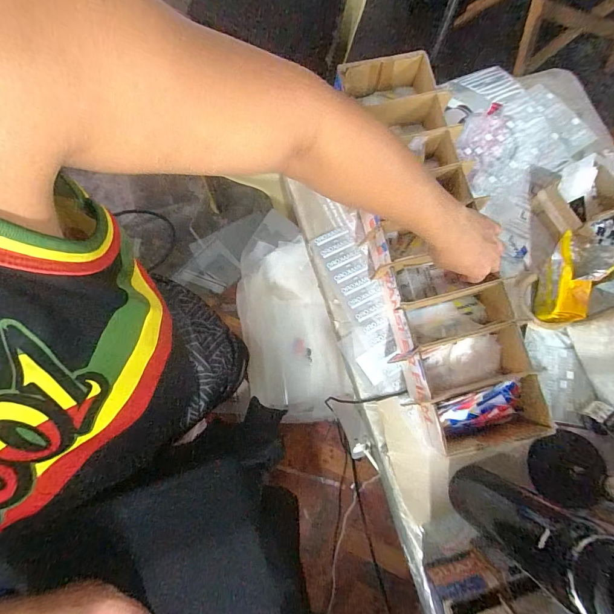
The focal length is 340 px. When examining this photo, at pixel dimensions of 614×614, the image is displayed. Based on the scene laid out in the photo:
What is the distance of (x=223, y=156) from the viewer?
21.7 cm

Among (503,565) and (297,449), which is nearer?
(503,565)

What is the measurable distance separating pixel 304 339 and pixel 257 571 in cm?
67.9

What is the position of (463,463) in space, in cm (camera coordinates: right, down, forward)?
(23.7, 23.8, 51.0)

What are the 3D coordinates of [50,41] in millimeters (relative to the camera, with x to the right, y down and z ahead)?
(-92, -95, 121)

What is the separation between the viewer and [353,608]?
1.14m

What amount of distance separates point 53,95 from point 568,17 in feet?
6.58

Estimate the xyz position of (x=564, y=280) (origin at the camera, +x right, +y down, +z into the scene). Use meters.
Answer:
(0.382, -0.039, 0.499)

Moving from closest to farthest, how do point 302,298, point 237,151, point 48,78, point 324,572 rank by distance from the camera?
point 48,78
point 237,151
point 302,298
point 324,572

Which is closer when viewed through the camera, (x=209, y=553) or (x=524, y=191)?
(x=209, y=553)

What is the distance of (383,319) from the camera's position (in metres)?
0.55

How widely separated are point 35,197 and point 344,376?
926mm

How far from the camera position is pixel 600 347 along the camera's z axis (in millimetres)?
497

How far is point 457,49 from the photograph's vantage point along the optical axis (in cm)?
168.5

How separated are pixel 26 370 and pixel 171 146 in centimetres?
13.5

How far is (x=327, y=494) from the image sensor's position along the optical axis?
49.36 inches

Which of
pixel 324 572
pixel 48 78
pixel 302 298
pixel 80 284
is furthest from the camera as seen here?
pixel 324 572

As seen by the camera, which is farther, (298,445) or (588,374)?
(298,445)

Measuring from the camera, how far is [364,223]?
1.906 feet

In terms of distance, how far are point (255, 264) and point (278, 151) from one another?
0.83 meters

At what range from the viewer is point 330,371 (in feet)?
3.33

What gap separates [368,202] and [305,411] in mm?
779

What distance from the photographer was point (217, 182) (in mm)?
1424
